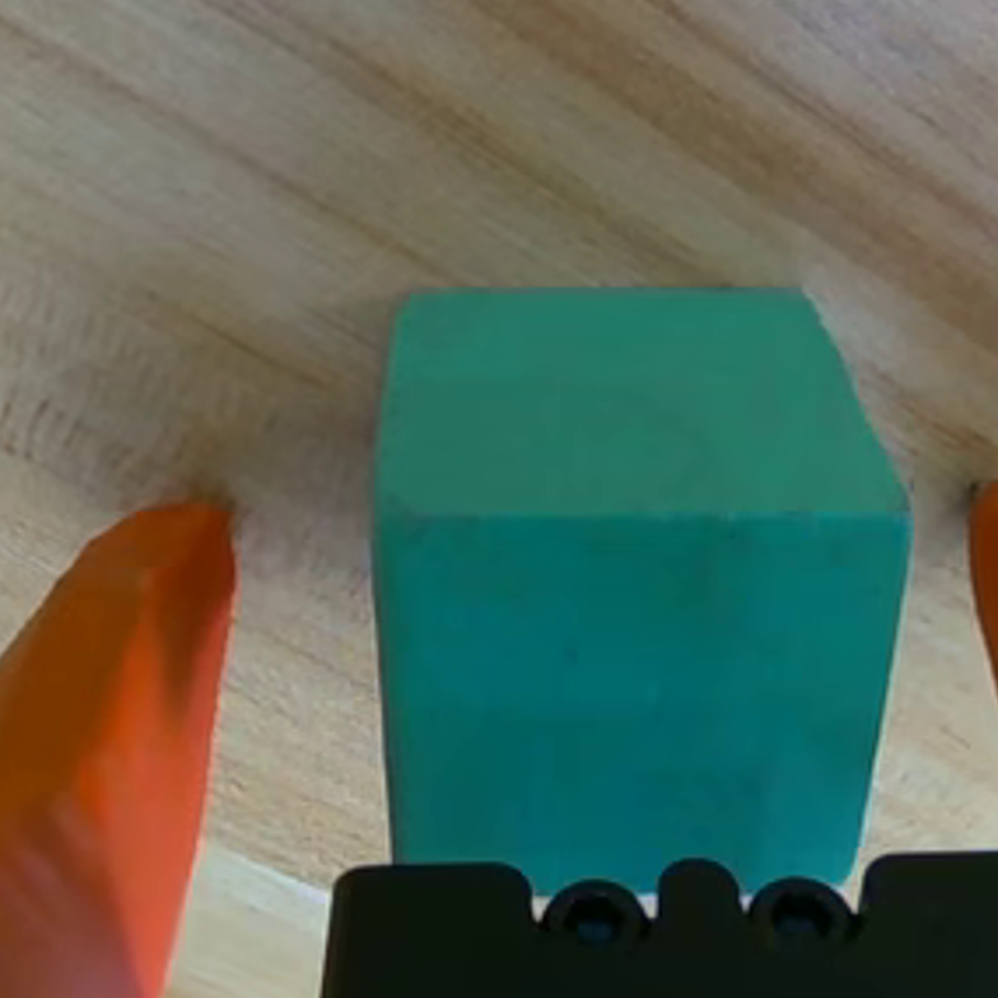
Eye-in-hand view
Input: Check whether the width of the green cube near (628, 572) is under 0.6 in. Yes or no?
Output: no
Input: What is the true length of the green cube near (628, 572), not its size in pixels (inches)? Roughly is fine.
Output: 2
Input: Tell me the distance from the camera to the green cube near (628, 572). Give it in inches. Roughly is fine.
Output: 4
